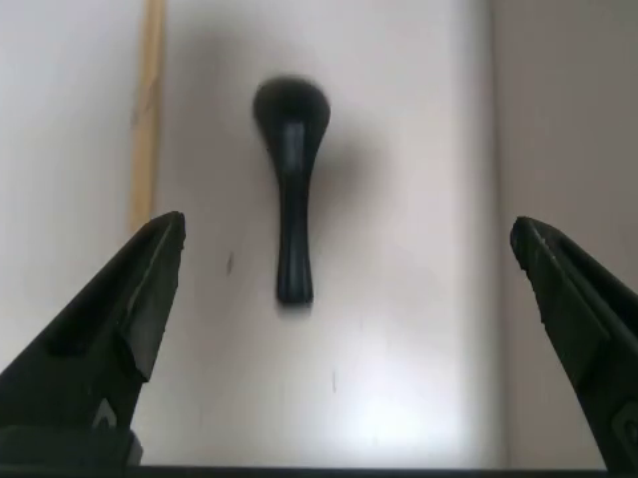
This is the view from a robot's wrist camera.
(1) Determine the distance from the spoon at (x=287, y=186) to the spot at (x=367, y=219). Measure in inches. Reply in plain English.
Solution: Roughly 2.0 inches in a straight line.
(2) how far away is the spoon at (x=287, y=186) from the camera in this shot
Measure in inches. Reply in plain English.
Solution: Approximately 9.1 inches.
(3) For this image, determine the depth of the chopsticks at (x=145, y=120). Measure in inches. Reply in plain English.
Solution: 9.7 inches from the camera.
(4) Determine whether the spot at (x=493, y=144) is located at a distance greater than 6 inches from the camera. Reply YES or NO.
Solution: YES.
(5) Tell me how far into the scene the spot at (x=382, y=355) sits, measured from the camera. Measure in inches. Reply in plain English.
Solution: Close to 9.7 inches.
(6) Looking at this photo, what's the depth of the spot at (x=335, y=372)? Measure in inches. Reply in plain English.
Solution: Estimated at 9.5 inches.
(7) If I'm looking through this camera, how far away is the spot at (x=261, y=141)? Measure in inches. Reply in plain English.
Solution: I'd say 9.8 inches.
